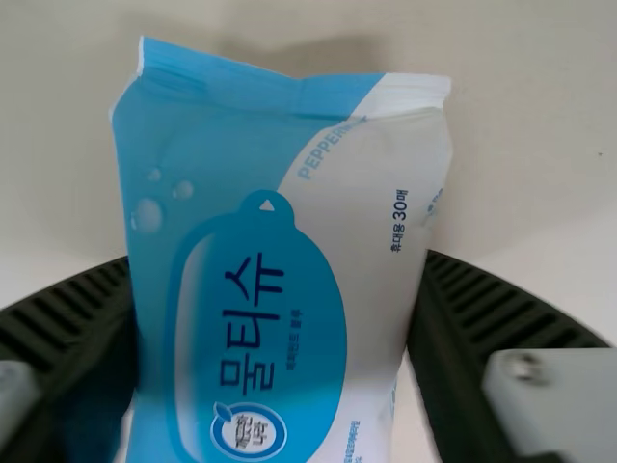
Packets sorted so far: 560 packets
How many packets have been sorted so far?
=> So far, 560 packets have been sorted.
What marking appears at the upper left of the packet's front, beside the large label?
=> There are printed water droplets or bubbles on the blue background.
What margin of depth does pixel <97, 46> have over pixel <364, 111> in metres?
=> 0.028 m.
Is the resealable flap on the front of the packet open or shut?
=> Shut
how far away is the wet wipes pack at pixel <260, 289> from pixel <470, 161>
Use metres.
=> 0.084 m.
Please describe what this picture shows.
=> A blue and white packet with Korean lettering is positioned between the dark, ridged fingers of a gripper above a plain pale surface.
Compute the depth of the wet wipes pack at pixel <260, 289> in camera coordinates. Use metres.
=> 0.088 m.
